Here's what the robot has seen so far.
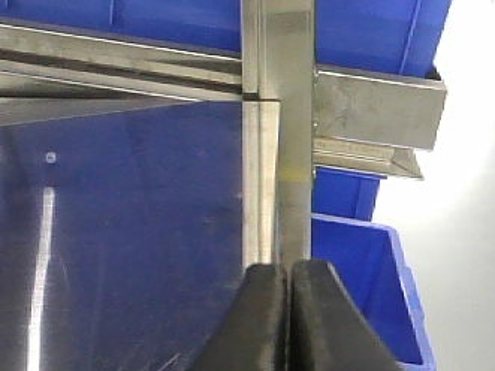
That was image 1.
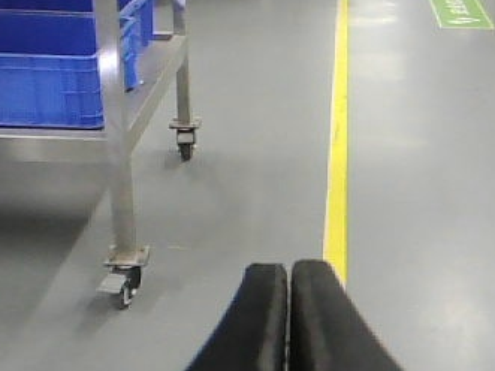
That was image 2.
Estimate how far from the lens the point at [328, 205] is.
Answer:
It's about 205.2 cm away.
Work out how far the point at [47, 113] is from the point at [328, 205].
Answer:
roughly 82.2 cm
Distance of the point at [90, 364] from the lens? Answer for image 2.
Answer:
The point at [90, 364] sits about 152.2 cm away.
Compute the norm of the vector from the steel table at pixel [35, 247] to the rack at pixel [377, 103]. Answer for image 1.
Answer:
Somewhere around 39.0 cm.
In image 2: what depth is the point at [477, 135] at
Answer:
245.4 cm or so.
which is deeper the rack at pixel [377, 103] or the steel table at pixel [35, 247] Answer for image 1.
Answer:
The more distant is the rack.
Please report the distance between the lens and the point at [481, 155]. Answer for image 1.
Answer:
It's 241.2 cm away.
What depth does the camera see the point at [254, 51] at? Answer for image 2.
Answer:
Roughly 324.0 cm from the viewpoint.
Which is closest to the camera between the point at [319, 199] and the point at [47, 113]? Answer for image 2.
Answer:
The point at [47, 113] is the nearer one.
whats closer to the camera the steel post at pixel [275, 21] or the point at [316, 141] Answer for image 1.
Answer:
The steel post at pixel [275, 21] is closer to the camera.
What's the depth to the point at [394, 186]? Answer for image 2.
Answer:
It's roughly 214.9 cm from the lens.
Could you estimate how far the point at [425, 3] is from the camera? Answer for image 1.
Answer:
Its depth is about 71.2 cm.
